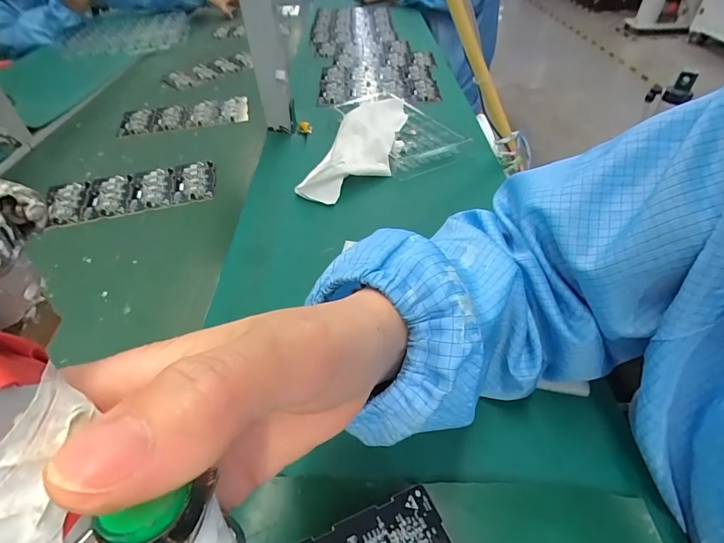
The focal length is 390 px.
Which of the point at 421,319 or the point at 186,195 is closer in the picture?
the point at 421,319

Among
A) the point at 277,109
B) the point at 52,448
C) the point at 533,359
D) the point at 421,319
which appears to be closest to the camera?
the point at 52,448

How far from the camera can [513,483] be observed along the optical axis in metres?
0.26

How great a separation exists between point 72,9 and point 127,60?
279 mm

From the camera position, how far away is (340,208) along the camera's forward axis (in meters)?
0.50

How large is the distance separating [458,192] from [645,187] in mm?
332

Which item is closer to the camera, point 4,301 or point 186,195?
point 4,301

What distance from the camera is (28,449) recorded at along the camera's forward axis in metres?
0.06

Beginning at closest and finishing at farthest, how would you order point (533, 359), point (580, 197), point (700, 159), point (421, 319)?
point (421, 319)
point (700, 159)
point (580, 197)
point (533, 359)

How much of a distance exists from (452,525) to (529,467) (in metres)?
0.07

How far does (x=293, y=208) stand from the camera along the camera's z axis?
498 millimetres

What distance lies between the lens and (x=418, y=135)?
61.6 centimetres

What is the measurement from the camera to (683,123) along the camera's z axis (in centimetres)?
22.1

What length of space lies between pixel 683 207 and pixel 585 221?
1.78 inches

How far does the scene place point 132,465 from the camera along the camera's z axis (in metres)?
0.06

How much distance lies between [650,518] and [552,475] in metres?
0.06

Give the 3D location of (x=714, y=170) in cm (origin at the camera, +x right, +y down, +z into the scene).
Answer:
(17.5, -5.0, 19.5)

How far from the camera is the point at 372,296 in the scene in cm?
16.1

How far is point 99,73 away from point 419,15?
0.97 m

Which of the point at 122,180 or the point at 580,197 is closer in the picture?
the point at 580,197

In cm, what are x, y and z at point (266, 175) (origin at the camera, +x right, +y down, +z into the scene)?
(-13.0, -13.0, 53.3)

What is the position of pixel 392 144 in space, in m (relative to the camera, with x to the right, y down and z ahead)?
(0.043, -0.182, 0.563)

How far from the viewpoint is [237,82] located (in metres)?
0.90
